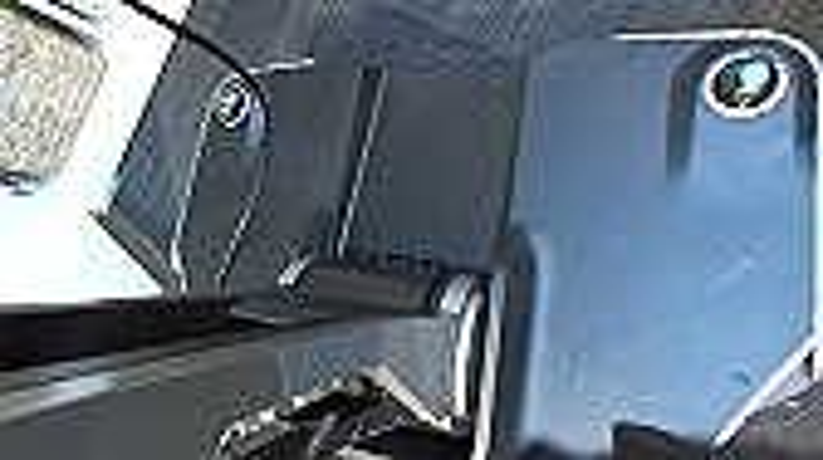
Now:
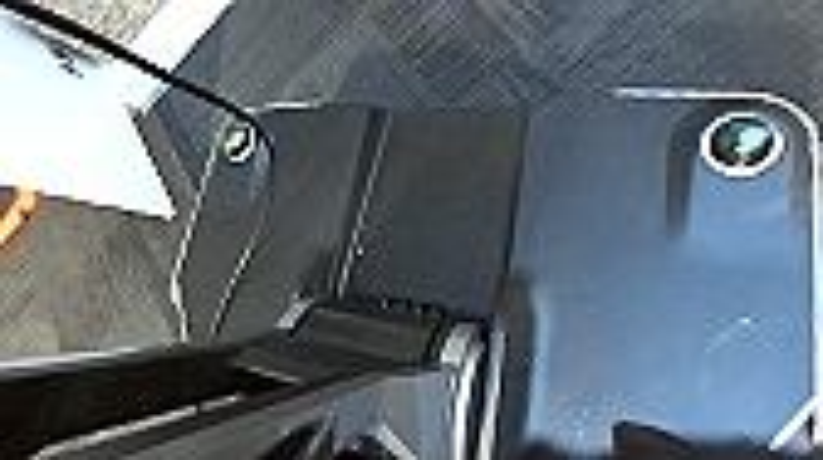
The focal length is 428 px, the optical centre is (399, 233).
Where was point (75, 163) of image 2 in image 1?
[60, 261]
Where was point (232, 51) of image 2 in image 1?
[180, 118]
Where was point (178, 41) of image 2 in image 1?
[127, 126]
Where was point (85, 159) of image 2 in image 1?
[68, 255]
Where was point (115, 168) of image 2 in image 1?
[100, 257]
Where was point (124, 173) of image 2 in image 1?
[110, 259]
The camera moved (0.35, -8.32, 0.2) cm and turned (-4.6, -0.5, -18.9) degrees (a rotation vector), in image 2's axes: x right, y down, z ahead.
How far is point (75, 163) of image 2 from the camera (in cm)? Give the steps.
Match in image 1: (60, 261)
Lens distortion: small
Without the rotation = (60, 261) rotated by (4.6, 0.5, 18.9) degrees = (78, 116)
Disparity in y = 116 - 163 = -47 px
Pixels from centre = 116 - 233 = -117 px
Depth = (focal length · move down - pixels from centre · move ahead) / disparity = (428 · (-8.32) - (-117) · 0.2) / (-47) = (-3560.96 - (-23.4)) / (-47) = -3537.56 / (-47) = 75.3 cm
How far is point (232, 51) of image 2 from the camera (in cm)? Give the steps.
Match in image 1: (180, 118)
Lens distortion: small
Without the rotation = (180, 118) rotated by (4.6, 0.5, 18.9) degrees = (234, 15)
Disparity in y = 15 - 51 = -36 px
Pixels from centre = 15 - 233 = -218 px
Depth = (focal length · move down - pixels from centre · move ahead) / disparity = (428 · (-8.32) - (-218) · 0.2) / (-36) = (-3560.96 - (-43.6)) / (-36) = -3517.36 / (-36) = 97.7 cm
